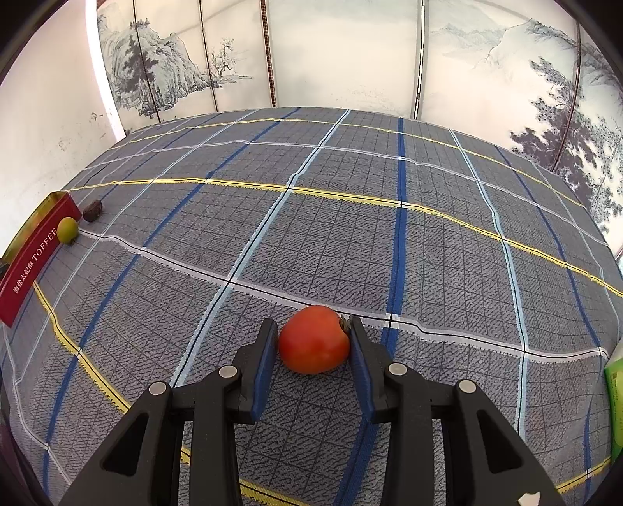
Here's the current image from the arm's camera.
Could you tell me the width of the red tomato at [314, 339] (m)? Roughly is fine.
roughly 0.03 meters
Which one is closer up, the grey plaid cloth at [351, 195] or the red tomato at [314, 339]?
the red tomato
